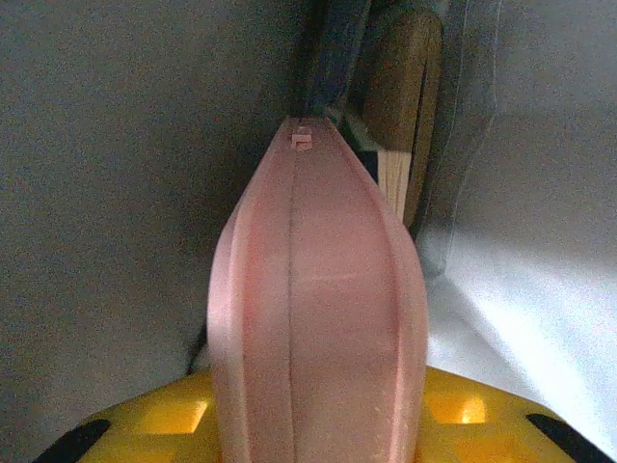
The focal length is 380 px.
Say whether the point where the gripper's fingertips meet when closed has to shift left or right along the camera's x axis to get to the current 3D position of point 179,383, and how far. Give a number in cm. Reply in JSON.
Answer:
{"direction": "left", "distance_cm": 2.8}

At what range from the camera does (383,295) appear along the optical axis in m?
0.061

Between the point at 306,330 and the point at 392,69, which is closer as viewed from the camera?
the point at 306,330

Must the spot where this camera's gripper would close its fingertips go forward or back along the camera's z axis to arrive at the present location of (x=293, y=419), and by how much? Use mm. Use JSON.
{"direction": "back", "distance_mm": 36}

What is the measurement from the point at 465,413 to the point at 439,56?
0.713ft

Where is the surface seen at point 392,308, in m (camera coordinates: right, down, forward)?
(0.013, 0.012, 0.061)

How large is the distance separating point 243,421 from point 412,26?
0.236 m

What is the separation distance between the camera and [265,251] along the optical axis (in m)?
0.064

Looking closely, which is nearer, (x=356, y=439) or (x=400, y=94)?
(x=356, y=439)

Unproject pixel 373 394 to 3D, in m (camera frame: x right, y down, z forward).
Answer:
(0.010, 0.026, 0.059)

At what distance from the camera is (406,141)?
22.7cm

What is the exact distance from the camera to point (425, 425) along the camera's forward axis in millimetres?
60

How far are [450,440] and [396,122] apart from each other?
196 mm

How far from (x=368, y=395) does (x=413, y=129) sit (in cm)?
19.7

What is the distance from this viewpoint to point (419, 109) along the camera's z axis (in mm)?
230

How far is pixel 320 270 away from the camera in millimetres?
62

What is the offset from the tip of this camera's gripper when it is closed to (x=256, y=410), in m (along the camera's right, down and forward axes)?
(-0.009, -0.008, -0.036)

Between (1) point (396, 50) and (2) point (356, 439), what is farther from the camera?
(1) point (396, 50)

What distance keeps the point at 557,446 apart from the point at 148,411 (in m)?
0.066

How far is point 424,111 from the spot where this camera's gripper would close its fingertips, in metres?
0.188

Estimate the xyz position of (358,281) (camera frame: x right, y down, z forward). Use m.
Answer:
(0.008, 0.008, 0.062)

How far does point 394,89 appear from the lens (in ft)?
0.750

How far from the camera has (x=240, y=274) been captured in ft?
0.201

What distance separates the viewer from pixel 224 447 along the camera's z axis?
0.058 m
